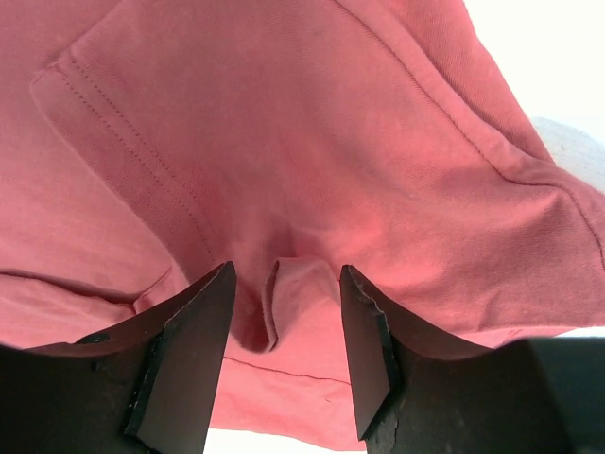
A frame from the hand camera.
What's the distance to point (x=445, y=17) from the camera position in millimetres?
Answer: Its depth is about 131 millimetres.
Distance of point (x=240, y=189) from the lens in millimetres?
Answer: The depth is 165 millimetres.
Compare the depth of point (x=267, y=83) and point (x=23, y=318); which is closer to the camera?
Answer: Point (x=267, y=83), by the look of it.
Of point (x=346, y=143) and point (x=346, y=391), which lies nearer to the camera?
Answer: Point (x=346, y=143) is nearer the lens.
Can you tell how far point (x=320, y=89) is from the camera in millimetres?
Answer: Point (x=320, y=89) sits about 143 millimetres away.
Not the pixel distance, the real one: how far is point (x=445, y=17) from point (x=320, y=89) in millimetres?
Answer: I'd say 50 millimetres.
